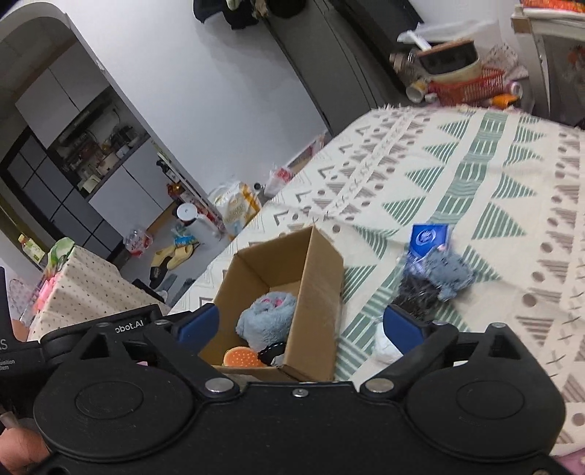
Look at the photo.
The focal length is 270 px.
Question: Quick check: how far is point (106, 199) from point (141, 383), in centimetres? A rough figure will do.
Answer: 268cm

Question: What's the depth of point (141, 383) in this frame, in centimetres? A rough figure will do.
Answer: 5cm

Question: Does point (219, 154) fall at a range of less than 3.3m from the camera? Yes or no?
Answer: Yes

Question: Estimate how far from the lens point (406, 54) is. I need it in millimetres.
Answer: 626mm

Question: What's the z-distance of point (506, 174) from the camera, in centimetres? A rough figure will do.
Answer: 33cm

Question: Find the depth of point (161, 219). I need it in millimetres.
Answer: 2418mm

